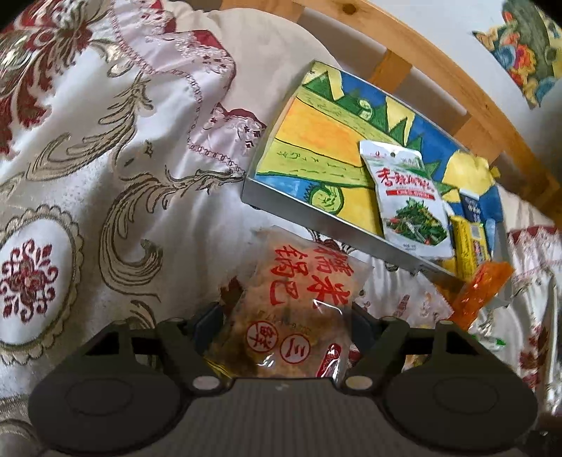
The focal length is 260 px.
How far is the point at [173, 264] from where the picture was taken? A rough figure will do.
Approximately 16 centimetres.

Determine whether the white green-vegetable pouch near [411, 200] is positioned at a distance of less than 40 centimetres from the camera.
Yes.

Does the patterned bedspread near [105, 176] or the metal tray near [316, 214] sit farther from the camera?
The metal tray.

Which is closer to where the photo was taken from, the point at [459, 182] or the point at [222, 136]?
The point at [222, 136].

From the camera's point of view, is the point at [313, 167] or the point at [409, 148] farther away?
The point at [409, 148].

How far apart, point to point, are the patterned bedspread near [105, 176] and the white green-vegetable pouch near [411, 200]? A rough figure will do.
Approximately 28 centimetres.

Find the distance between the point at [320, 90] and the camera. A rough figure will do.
Approximately 31 centimetres.

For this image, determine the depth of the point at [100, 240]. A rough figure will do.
Approximately 13 centimetres.

